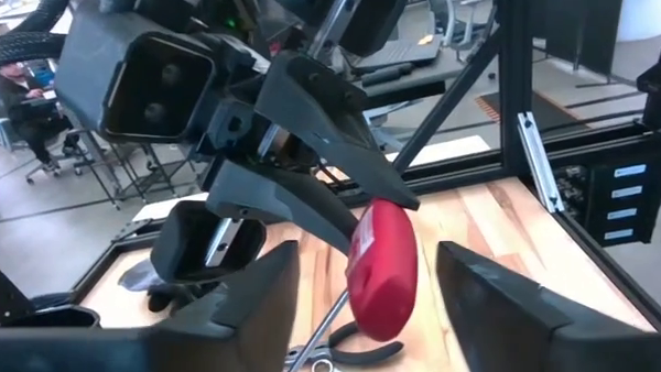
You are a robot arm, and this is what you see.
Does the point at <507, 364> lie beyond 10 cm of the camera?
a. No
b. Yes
a
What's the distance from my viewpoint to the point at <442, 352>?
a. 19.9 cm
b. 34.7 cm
b
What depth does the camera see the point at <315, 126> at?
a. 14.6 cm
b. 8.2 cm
a
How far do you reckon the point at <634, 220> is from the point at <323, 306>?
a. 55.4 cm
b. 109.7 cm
a
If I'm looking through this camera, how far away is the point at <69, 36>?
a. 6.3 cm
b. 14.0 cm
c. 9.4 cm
b
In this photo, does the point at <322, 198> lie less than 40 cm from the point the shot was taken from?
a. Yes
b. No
a
